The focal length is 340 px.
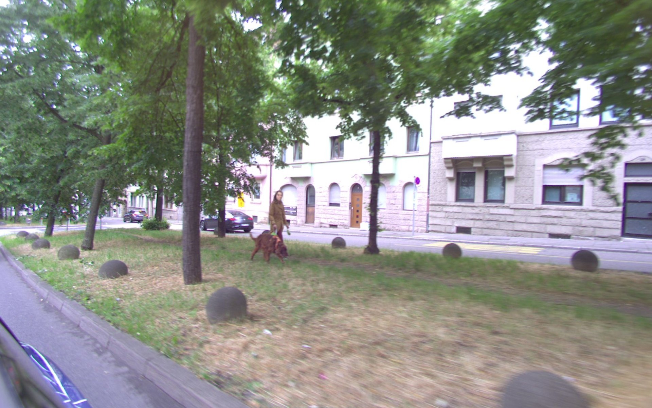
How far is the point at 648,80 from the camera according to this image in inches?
163

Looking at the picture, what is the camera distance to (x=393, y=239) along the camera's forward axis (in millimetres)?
17252

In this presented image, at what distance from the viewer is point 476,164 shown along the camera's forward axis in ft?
54.1

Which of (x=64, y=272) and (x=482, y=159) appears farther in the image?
(x=482, y=159)

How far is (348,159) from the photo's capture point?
2237 centimetres

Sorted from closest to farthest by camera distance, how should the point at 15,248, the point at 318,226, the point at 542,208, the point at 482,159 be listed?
the point at 15,248, the point at 542,208, the point at 482,159, the point at 318,226

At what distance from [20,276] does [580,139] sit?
19.3 m

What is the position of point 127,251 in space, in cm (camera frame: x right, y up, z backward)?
(-582, -141, -1019)

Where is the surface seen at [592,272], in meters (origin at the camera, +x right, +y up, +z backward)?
(5.30, -1.32, -6.62)

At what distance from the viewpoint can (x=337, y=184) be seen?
2314 centimetres

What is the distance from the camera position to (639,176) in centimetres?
1311

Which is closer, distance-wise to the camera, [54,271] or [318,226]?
[54,271]

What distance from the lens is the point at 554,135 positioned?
14840 mm

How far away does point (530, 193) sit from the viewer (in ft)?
50.5

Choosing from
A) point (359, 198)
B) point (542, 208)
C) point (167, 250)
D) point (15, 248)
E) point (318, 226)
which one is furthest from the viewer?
point (318, 226)

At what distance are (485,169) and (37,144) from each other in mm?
18772

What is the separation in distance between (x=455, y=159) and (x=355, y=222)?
7585 millimetres

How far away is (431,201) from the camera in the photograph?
1840 centimetres

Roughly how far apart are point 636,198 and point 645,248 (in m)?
2.94

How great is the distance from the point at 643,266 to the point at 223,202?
32.9 feet

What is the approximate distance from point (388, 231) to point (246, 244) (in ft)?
36.2

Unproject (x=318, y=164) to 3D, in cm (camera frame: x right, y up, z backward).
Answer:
(-21, 271, -2443)

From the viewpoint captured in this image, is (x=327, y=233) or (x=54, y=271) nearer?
(x=54, y=271)
